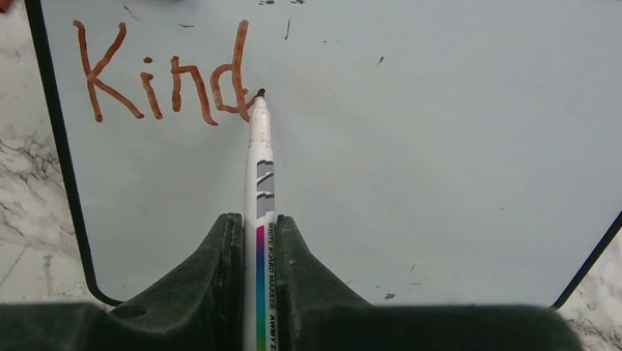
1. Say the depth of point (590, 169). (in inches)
roughly 9.3 inches
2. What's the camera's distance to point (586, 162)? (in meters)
roughly 0.232 meters
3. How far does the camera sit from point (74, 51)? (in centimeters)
roughly 17.3 centimeters
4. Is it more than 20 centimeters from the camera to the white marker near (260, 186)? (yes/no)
no
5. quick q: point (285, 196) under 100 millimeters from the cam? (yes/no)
no
